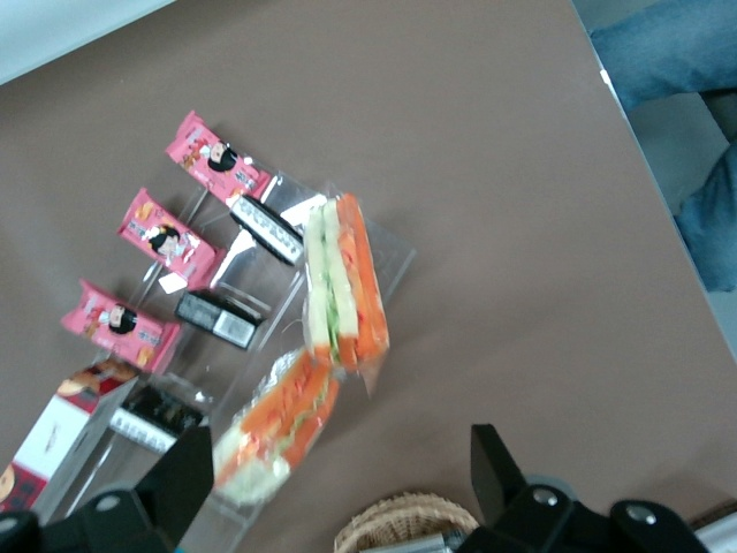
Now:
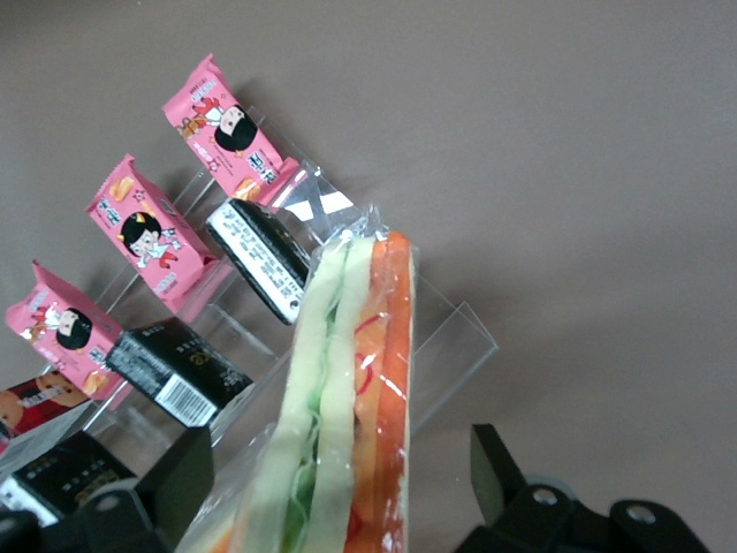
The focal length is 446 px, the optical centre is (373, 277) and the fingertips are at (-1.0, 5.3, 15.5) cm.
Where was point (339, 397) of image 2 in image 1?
[339, 271]
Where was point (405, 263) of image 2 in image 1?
[356, 207]
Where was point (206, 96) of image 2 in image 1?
[198, 138]
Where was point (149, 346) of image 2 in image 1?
[202, 297]
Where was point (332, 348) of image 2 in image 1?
[328, 252]
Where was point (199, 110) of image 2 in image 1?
[194, 148]
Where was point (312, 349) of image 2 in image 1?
[318, 255]
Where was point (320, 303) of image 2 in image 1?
[315, 234]
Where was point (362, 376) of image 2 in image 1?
[347, 260]
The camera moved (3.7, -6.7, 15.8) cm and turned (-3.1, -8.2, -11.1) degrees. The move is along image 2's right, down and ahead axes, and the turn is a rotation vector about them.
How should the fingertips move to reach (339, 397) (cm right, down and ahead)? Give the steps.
Match in image 1: (339, 271)
Lens distortion: small
Corrected for the turn = (339, 271) rotated by (3.1, 8.2, 11.1) degrees = (407, 247)
Parallax in y = 247 − 397 = -150 px
Pixels from centre = 247 − 277 = -30 px
Depth = (focal length × move down − pixels from centre × move ahead) ÷ parallax = (446 × (-6.7) − (-30) × 15.8) ÷ (-150) = (-2988.2 − (-474)) ÷ (-150) = -2514.2 ÷ (-150) = 16.8 cm
Right of the camera = (x − centre x) × depth ÷ focal length = (339 − 373) × 16.8 ÷ 446 = -1.3 cm
Down from the camera = (y − centre y) × depth ÷ focal length = (397 − 277) × 16.8 ÷ 446 = 4.5 cm
Offset = (right, down, depth) − fingertips = (-1.3, 4.5, 16.8) − (-1.0, 5.3, 15.5) = (-0.3, -0.8, 1.3) cm
Between the fingers? maybe
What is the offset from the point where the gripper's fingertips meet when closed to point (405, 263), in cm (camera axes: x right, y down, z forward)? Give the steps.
Match in image 1: (356, 207)
Lens distortion: small
Corrected for the turn = (356, 207) rotated by (3.1, 8.2, 11.1) degrees = (436, 186)
Parallax in y = 186 − 263 = -77 px
Pixels from centre = 186 − 277 = -91 px
Depth = (focal length × move down − pixels from centre × move ahead) ÷ parallax = (446 × (-6.7) − (-91) × 15.8) ÷ (-77) = (-2988.2 − (-1437.8)) ÷ (-77) = -1550.4 ÷ (-77) = 20.1 cm
Right of the camera = (x − centre x) × depth ÷ focal length = (405 − 373) × 20.1 ÷ 446 = 1.4 cm
Down from the camera = (y − centre y) × depth ÷ focal length = (263 − 277) × 20.1 ÷ 446 = -0.6 cm
Offset = (right, down, depth) − fingertips = (1.4, -0.6, 20.1) − (-1.0, 5.3, 15.5) = (2.4, -5.9, 4.6) cm
Between the fingers? no
